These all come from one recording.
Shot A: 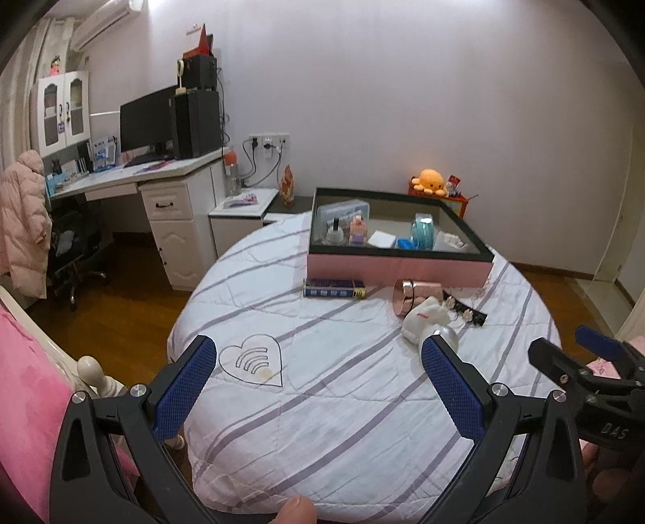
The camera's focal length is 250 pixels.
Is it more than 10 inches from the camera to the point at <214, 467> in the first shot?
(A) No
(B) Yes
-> A
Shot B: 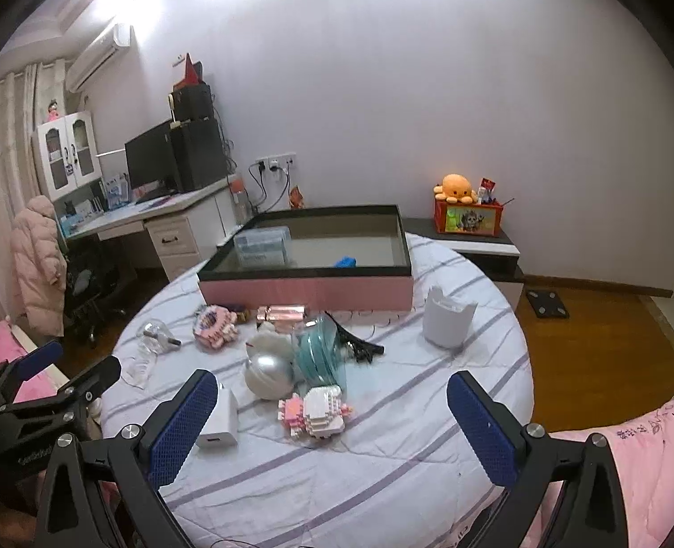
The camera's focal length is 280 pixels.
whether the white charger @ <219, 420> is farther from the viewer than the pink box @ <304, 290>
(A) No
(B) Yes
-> A
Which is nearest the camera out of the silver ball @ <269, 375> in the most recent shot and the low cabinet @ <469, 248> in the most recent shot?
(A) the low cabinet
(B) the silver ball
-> B
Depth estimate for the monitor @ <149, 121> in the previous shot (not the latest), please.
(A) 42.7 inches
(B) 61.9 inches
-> A
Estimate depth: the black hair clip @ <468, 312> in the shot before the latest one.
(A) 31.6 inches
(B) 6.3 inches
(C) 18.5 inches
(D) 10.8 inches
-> D
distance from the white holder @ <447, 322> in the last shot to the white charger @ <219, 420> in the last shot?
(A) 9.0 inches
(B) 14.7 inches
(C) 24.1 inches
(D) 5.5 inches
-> A
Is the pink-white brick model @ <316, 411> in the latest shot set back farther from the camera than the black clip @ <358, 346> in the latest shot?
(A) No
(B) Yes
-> A
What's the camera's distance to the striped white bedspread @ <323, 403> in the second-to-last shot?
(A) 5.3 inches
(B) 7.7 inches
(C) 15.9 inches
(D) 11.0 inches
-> B
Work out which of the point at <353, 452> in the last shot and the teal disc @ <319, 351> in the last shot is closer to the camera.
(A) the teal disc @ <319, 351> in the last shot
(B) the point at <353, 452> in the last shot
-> B
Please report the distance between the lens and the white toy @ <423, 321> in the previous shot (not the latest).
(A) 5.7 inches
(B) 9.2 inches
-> B
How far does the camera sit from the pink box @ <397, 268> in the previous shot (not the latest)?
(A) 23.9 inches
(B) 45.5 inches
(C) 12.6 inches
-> C
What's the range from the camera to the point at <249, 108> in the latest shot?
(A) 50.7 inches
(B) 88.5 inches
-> A
